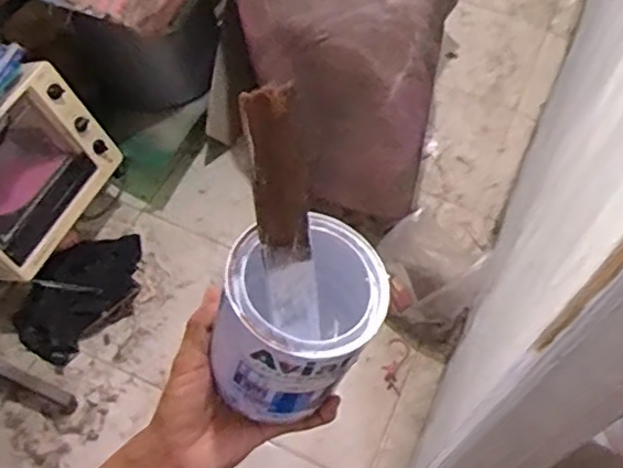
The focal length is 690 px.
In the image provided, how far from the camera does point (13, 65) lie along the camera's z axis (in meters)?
1.552

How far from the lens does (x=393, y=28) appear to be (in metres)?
1.689

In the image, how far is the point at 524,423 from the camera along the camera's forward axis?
2.868ft

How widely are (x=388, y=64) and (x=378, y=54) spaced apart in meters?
0.034

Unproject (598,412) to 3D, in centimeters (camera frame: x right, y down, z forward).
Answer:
(32.4, 20.1, 77.6)

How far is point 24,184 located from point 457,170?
1.196m

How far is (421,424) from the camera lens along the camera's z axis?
164.1cm

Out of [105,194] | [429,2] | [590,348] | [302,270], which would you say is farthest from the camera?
[105,194]

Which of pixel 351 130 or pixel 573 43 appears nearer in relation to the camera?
pixel 351 130

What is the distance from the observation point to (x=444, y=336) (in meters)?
1.738

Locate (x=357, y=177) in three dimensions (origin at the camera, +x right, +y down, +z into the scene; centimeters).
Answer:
(11.2, -13.7, 167.1)

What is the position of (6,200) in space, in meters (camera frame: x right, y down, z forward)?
(-0.747, -0.082, 1.696)

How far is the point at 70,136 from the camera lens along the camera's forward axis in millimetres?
1696

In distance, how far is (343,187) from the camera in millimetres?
1666

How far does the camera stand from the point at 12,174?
1689mm

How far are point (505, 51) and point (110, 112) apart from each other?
4.247 feet

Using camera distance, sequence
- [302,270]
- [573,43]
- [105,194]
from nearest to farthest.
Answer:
[302,270]
[105,194]
[573,43]

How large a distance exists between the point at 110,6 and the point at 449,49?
3.925 feet

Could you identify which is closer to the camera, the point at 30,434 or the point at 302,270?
the point at 302,270

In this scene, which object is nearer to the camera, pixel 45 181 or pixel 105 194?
pixel 45 181

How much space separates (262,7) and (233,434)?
133.5 cm

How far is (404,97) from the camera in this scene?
1.703 metres

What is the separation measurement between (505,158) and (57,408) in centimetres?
141.4
